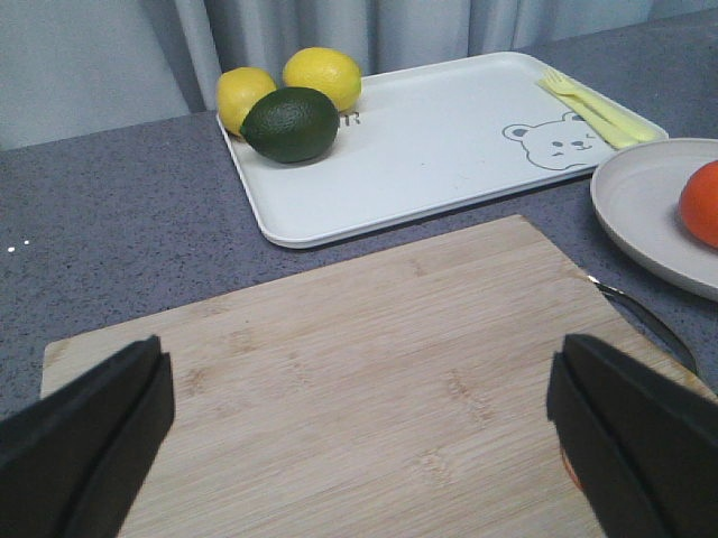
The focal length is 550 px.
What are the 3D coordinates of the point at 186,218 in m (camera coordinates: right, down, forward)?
(-0.142, -0.022, 0.452)

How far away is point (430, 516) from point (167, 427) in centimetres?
17.4

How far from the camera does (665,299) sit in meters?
0.359

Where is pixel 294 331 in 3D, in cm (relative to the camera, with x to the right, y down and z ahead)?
(-3.9, 5.2, 32.9)

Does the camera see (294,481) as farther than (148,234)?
No

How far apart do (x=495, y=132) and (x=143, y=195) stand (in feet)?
1.092

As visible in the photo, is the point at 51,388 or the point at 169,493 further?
the point at 51,388

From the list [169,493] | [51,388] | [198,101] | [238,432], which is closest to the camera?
[169,493]

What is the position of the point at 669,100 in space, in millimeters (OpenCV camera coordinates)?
(327, -152, 587)

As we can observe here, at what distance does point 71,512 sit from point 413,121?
0.526 metres

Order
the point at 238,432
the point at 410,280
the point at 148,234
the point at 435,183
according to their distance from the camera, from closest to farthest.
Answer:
the point at 238,432 < the point at 410,280 < the point at 148,234 < the point at 435,183

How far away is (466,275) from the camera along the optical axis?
36.2cm

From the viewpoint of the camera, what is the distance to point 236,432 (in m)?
0.278

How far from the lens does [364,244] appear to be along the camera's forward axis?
415 mm

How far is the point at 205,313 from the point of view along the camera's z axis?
34.3 cm

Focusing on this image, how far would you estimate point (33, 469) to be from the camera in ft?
0.220

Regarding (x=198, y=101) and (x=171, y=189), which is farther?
(x=198, y=101)

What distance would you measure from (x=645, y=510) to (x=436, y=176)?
1.357ft

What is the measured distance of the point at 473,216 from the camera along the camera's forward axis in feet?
1.437

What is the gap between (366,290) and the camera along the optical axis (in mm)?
354

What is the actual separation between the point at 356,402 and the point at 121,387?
0.699 feet

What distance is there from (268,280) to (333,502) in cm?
17.3

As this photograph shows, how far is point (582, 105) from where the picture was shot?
0.563 m
